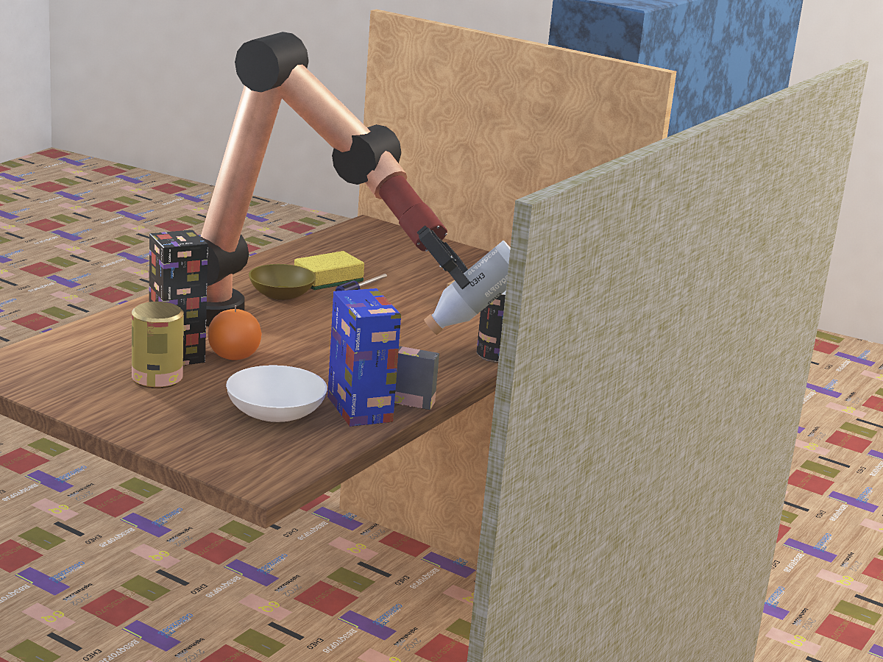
Question: Which is closer to the camera if you compare the bottle seen at (474, 293) and the bowl seen at (282, 280)? Answer in a sentence.
Answer: From the camera's viewpoint, the closer of the bottle seen at (474, 293) and the bowl seen at (282, 280) is the bottle.

Question: Please estimate how far the bottle seen at (474, 293) lies from the bowl seen at (282, 280). Give it in m. Answer in a sentence.
Answer: The bottle seen at (474, 293) and the bowl seen at (282, 280) are 0.52 meters apart.

Question: What distance is there between pixel (157, 343) and pixel (409, 645) (m)? Answer in a sentence.
Answer: The distance of pixel (157, 343) from pixel (409, 645) is about 0.94 meters.

Question: Give an estimate of the distance between the box seen at (363, 356) and pixel (306, 65). Give it in m. Answer in a sentence.
Answer: As the crow flies, the box seen at (363, 356) to pixel (306, 65) is 0.49 meters.

Question: If you measured from the camera, would pixel (503, 264) or pixel (409, 645) be closer? Answer in a sentence.
Answer: In the depth comparison of pixel (503, 264) and pixel (409, 645), the closer one is pixel (503, 264).

